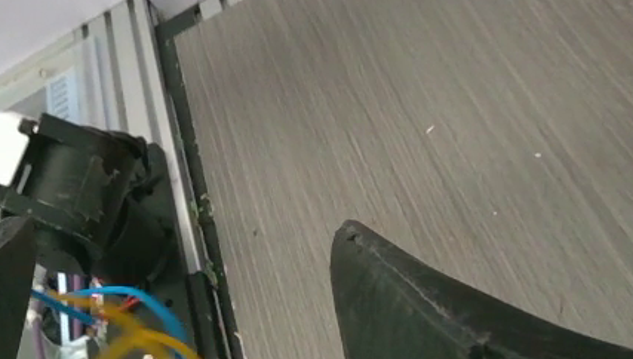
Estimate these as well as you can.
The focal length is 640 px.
1. Quick one: how much further out is the spot at x=91, y=24 than the spot at x=501, y=356? Tell me briefly.
583 mm, approximately.
2. Tell me: the spot at x=58, y=224 or the spot at x=355, y=107, which is nearer the camera? Answer in a sentence.
The spot at x=58, y=224 is closest.
3. closer to camera: the spot at x=22, y=246 or the spot at x=206, y=229? Answer in a sentence.
The closer one is the spot at x=22, y=246.
4. What depth does the camera see the spot at x=277, y=245 at? Answer in a sentence.
It's about 453 mm away.
5. From the spot at x=501, y=356, how far is the spot at x=58, y=224? Tell me briefly.
About 322 mm apart.
6. The spot at x=22, y=246 to the spot at x=91, y=24, how far? Tell me briefly.
Approximately 587 mm.
